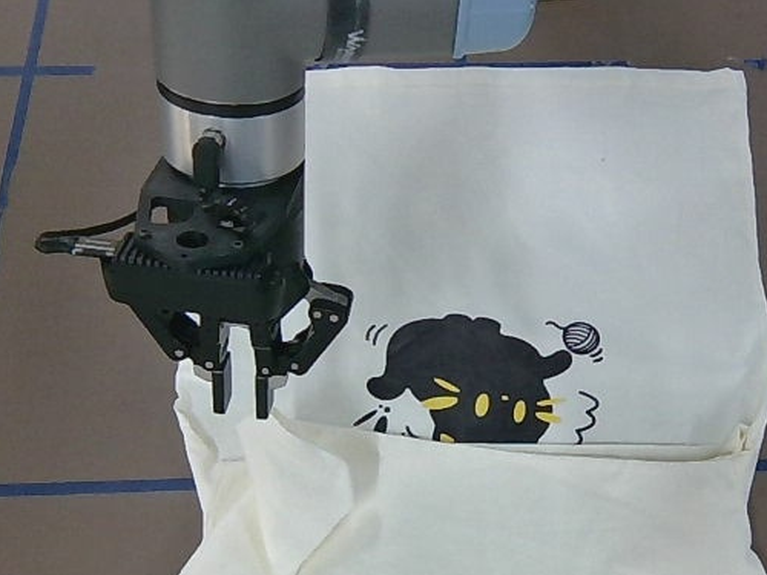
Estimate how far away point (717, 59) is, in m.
1.01
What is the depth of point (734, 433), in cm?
84.3
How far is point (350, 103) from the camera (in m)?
0.97
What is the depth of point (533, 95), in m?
0.98
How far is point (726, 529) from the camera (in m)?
0.79
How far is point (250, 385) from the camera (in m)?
0.85
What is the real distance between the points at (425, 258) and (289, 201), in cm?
34.9
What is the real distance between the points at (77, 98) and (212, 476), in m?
0.40
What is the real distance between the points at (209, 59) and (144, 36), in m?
0.55
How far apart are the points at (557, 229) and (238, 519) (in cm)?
35.9
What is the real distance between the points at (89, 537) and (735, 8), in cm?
75.4
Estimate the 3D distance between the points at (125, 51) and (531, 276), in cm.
44.0
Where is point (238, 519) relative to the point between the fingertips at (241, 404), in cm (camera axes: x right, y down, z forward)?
-2.8, 9.1, 9.2
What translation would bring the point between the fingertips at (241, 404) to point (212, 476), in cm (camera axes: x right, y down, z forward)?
-5.6, 6.3, 11.9
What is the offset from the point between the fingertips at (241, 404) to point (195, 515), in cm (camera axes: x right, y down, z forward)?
-6.8, 9.3, 11.7
